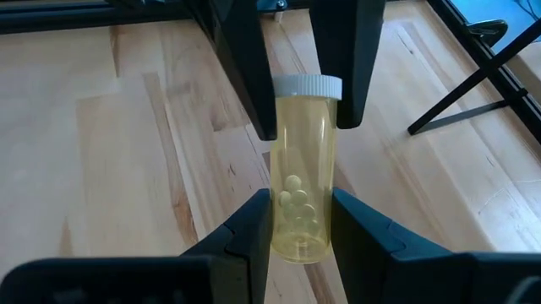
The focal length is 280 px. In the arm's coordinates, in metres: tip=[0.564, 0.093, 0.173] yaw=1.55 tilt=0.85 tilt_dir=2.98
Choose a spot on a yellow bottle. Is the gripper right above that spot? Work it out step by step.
Yellow bottle: at (302, 169)
Where the gripper would land: (302, 198)
Offset right in the image ≈ -0.004 m
Offset up in the image ≈ 0.005 m
Image right, in the arm's axes = (cos(yaw), sin(yaw)) = (cos(1.55), sin(1.55)) = (0.021, 1.000)
Image up, in the arm's axes = (-sin(yaw), cos(yaw)) = (-1.000, 0.021)
Move = offset right × image right + offset up × image up = -0.004 × (0.021, 1.000) + 0.005 × (-1.000, 0.021) = (-0.005, -0.004) m
Target = tip + move = (0.564, 0.093) + (-0.005, -0.004) = (0.559, 0.089) m
Length of the move = √((-0.005)² + (-0.004)²) = 0.006 m
Lined up (within 0.02 m)? 0.006 < 0.02, so yes
